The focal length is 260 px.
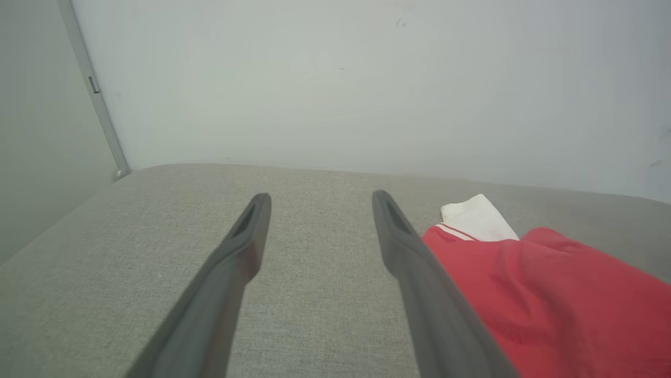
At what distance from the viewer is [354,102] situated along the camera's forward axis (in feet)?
1.848

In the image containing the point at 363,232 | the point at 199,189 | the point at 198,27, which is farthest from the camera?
the point at 198,27

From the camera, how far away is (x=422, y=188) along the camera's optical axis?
426 mm

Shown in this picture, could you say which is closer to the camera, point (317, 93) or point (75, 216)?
point (75, 216)

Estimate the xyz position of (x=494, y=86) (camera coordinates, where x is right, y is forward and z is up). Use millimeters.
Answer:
(345, 536, 201)

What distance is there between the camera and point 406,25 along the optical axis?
487 millimetres

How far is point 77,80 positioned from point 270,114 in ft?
1.315

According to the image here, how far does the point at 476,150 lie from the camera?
0.611 meters

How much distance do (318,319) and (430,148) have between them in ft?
1.651

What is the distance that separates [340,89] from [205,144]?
0.356 metres

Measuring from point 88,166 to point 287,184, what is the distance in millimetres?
498

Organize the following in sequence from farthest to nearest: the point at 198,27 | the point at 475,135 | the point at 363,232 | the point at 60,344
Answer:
the point at 475,135 > the point at 198,27 > the point at 363,232 > the point at 60,344

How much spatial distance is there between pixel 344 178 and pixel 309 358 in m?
0.287

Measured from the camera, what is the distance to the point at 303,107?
57.4 cm

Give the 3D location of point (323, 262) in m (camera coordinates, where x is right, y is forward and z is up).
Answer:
(-0.010, 0.269, -0.085)

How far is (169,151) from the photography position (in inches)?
25.40

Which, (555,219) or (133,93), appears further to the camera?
(133,93)

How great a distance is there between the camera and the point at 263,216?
0.093 m

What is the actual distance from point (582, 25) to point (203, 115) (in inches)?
32.24

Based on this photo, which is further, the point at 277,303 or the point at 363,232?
the point at 363,232

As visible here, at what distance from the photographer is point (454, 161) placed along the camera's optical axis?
2.051 feet

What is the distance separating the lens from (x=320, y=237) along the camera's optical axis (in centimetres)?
30.2

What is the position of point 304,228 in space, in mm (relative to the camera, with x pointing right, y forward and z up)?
(-35, 313, -58)
